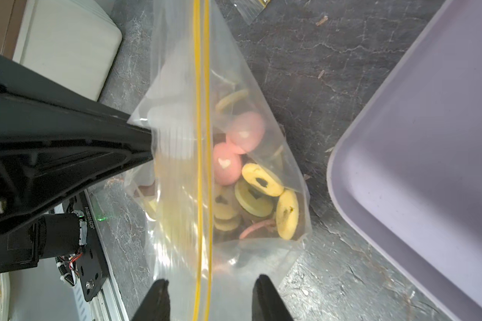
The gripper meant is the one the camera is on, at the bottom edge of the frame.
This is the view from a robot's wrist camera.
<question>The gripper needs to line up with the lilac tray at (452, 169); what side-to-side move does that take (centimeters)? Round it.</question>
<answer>right by 13</answer>
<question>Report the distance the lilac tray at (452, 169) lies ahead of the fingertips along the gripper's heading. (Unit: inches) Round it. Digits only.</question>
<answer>2</answer>
